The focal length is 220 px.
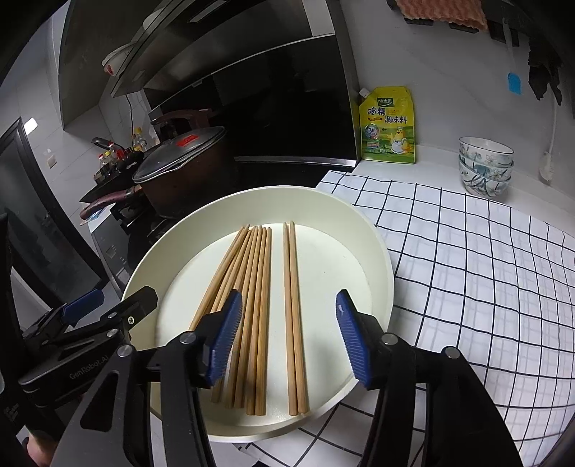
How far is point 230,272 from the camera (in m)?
0.269

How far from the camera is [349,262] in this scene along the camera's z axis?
241mm

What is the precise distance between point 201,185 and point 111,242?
0.456m

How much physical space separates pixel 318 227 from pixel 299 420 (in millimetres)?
225

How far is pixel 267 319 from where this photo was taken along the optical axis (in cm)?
21.5

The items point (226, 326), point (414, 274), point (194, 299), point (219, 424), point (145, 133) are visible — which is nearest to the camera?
point (226, 326)

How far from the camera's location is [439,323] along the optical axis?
0.600 feet

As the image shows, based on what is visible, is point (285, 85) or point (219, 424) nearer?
point (219, 424)

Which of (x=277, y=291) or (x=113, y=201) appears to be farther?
(x=113, y=201)

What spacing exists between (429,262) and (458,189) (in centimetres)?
21.5

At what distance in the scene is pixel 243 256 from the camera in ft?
0.930

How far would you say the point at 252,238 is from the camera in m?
0.302

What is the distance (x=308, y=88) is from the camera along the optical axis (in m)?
0.376

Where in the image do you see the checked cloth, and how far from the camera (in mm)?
[467, 269], 213 mm

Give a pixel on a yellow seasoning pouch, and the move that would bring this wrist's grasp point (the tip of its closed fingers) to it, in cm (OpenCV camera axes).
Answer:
(387, 126), offset (21.4, -29.5, 26.6)

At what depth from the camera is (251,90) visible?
0.443 metres

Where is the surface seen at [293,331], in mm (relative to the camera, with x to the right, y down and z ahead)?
(4, 80, 195)

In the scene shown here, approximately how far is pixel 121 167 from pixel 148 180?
0.818 feet

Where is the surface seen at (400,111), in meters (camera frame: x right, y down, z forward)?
(0.237, -0.284, 0.363)
